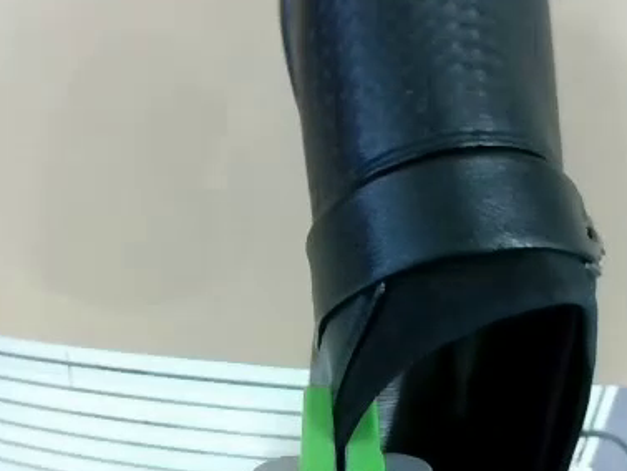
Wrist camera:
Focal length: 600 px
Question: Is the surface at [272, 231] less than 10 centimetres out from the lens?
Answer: no

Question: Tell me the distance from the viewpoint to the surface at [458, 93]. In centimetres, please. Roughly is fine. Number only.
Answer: 12

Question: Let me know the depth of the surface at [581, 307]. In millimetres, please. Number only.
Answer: 117

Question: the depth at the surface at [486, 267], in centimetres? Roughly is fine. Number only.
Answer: 11

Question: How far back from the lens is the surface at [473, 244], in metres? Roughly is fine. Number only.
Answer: 0.11

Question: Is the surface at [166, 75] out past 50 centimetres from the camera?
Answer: no

